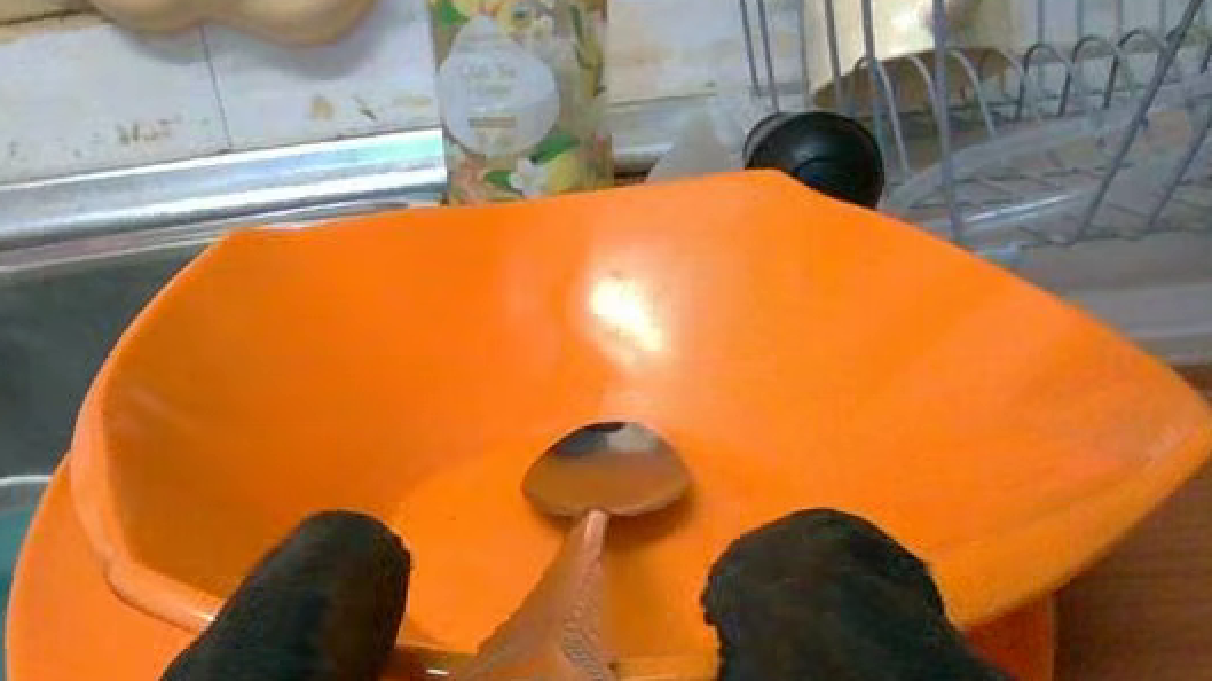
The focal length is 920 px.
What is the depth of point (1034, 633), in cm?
16.9
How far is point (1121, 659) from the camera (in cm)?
17.6
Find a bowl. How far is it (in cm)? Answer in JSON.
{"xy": [383, 368], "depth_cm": 24.2}
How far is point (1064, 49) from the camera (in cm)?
48.4
